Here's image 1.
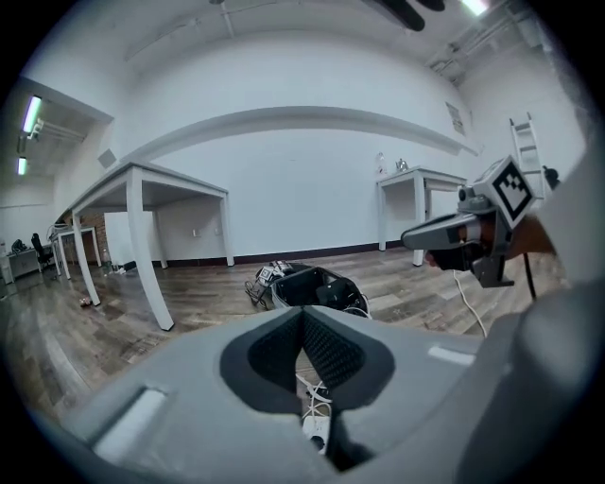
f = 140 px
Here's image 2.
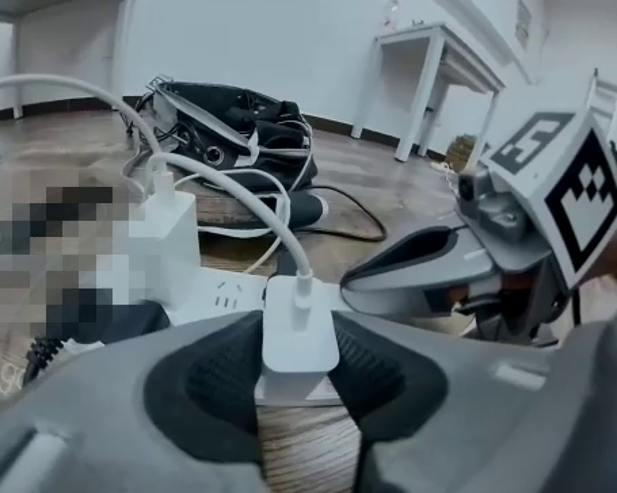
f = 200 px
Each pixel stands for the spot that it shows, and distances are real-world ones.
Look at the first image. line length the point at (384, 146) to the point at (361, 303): 1.68 m
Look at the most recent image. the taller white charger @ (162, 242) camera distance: 0.09 m
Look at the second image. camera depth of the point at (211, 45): 0.75 m
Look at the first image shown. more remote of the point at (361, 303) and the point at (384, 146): The point at (384, 146)
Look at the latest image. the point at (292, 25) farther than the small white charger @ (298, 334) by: 0.70 m
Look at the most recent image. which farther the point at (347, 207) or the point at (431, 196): The point at (431, 196)
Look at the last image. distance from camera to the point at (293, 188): 0.29 m
